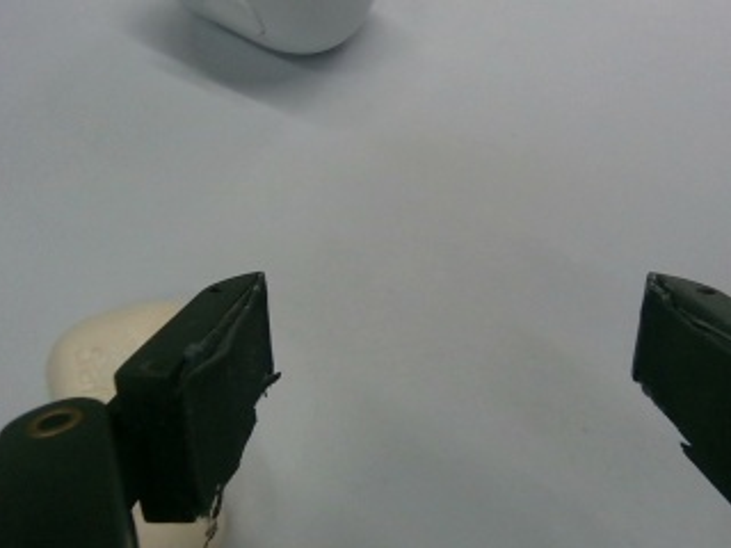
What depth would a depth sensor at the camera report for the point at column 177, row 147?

~9.9 inches

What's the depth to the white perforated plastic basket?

Not visible

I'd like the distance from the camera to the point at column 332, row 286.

~8.3 inches

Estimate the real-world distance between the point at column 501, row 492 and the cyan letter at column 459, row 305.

No cyan letter in view

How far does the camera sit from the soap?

~6.8 inches

